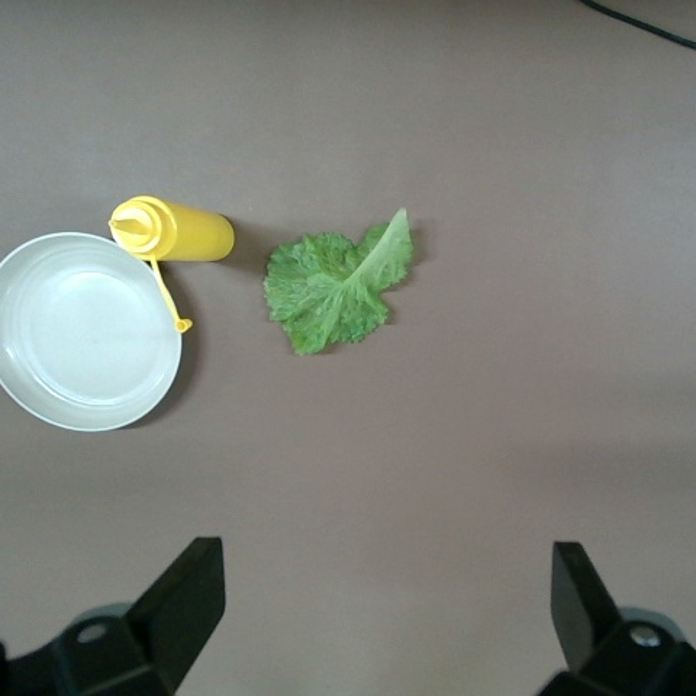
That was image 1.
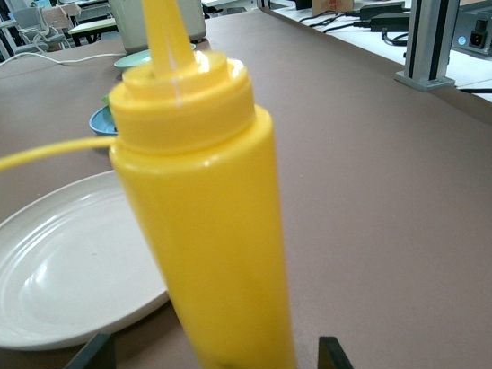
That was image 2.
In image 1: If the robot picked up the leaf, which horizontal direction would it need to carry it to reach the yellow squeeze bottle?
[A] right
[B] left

[B] left

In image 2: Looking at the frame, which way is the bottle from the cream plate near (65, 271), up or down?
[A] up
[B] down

[A] up

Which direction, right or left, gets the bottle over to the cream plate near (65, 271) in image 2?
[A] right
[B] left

[B] left

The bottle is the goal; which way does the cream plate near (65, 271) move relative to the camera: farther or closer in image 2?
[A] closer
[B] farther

[A] closer

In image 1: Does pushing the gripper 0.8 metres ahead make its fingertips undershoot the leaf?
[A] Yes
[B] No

[B] No

